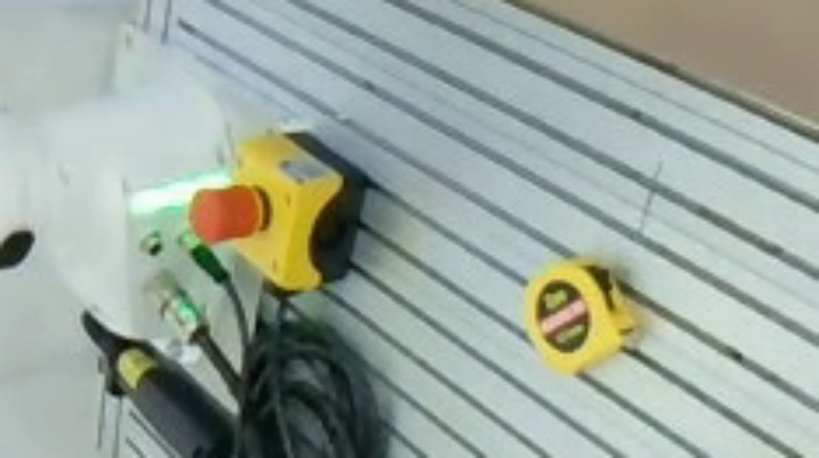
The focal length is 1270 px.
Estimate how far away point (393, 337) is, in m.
0.830
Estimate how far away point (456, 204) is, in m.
0.771
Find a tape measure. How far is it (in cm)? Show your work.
Location: (579, 312)
Edge pixels: (549, 264), (604, 362)
Size in the image = sqrt((604 - 549)^2 + (362 - 264)^2) = 112 px
Physical size ≈ 6.0 cm
Distance = focal length * physical size / size in the image = 1270 * 6.0 / 112 = 68.0 cm
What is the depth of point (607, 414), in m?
0.704
